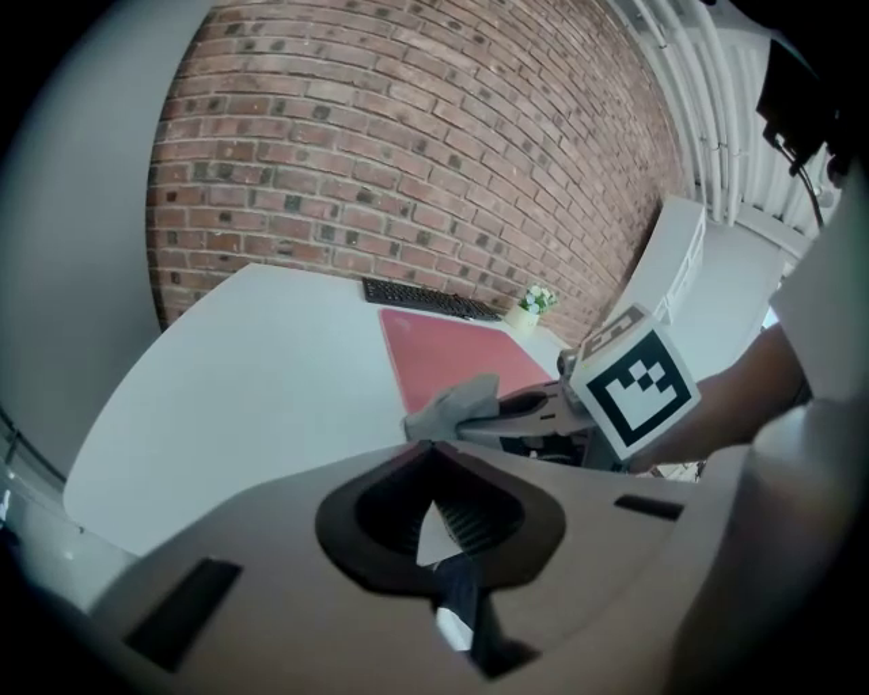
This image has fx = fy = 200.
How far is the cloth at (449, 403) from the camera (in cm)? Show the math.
Actual span ≈ 3.7 cm
Edge pixels: (442, 390), (461, 423)
Span in pixels = √((461 - 442)² + (423 - 390)²) = 38 px
Distance = focal length × actual span / span in pixels = 200 × 3.7 / 38 = 19.5 cm
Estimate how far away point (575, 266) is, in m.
0.83
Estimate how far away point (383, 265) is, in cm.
56.7
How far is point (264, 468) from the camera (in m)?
0.12
